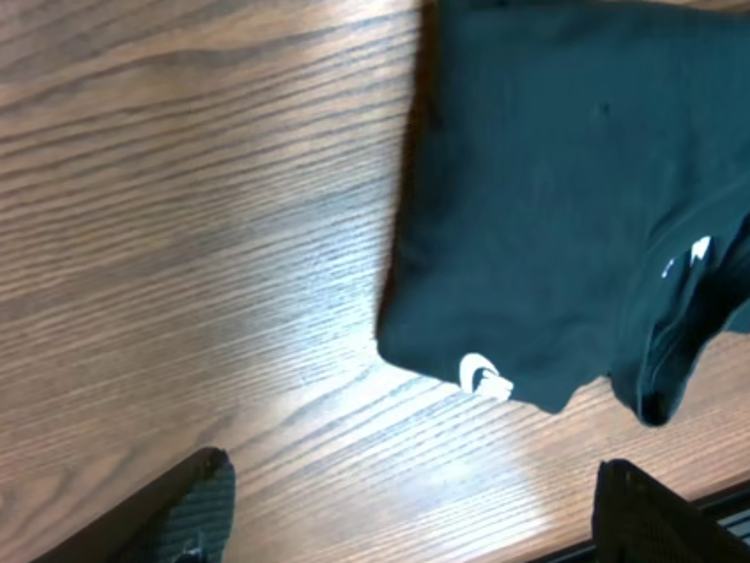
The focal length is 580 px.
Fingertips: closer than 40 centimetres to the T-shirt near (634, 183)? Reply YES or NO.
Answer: YES.
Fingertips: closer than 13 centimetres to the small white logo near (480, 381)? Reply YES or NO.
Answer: NO.
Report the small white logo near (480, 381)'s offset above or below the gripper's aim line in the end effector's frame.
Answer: 9.6 centimetres down.
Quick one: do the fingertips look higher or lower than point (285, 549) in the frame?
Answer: Higher.
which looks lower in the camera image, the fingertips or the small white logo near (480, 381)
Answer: The fingertips.
